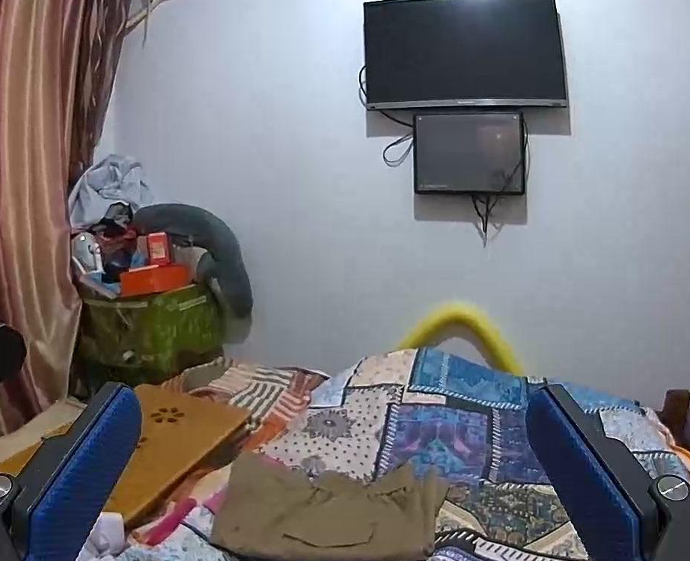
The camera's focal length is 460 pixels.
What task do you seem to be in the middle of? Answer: It looks like I am folding or handling a brown garment on a bed.
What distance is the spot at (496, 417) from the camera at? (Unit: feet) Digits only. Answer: 2.7
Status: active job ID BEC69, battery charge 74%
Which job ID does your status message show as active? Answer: BEC69
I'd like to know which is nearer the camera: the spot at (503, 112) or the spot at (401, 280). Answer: spot at (503, 112)
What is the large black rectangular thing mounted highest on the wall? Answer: It is a flat-screen television.
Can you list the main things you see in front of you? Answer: I see a patchwork bedspread, a folded brown garment, a wooden board, a curtain, a green container with items piled on it, a yellow curved object and two wall-mounted screens.
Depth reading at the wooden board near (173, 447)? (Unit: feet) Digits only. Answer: 2.7
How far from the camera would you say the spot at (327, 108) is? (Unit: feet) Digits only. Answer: 5.6
